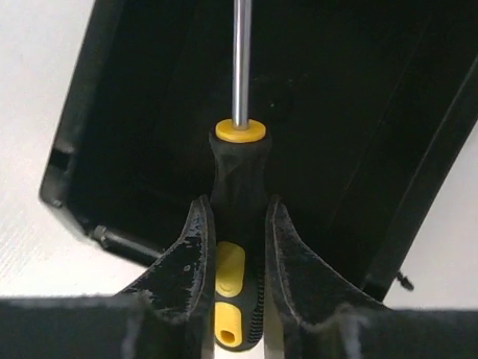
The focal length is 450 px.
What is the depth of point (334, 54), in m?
0.20
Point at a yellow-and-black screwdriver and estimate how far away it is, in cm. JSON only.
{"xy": [240, 138], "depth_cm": 11.9}
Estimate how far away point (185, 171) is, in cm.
22.4
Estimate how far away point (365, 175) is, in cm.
20.6
